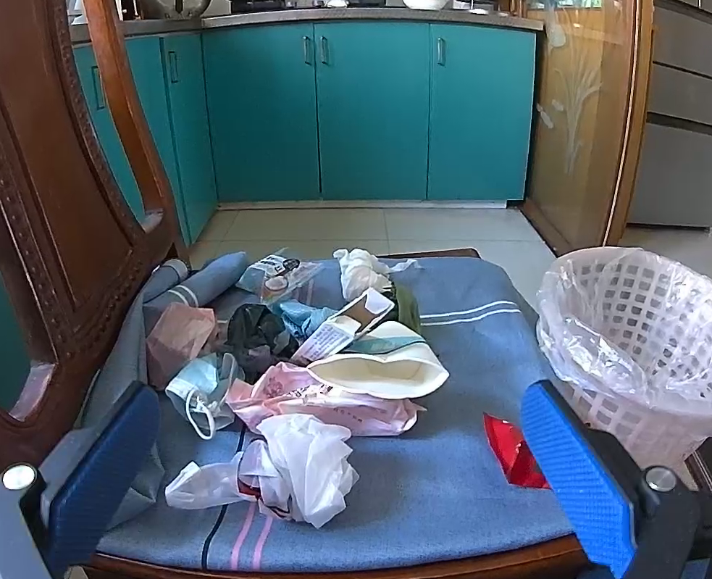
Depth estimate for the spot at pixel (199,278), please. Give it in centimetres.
Approx. 47.0 centimetres
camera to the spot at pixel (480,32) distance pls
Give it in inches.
Approx. 55.4 inches
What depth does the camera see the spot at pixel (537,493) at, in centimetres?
Approx. 28.0 centimetres
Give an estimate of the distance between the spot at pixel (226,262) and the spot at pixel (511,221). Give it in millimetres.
Approx. 1456 millimetres
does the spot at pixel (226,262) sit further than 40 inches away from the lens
No
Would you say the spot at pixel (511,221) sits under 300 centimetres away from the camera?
Yes
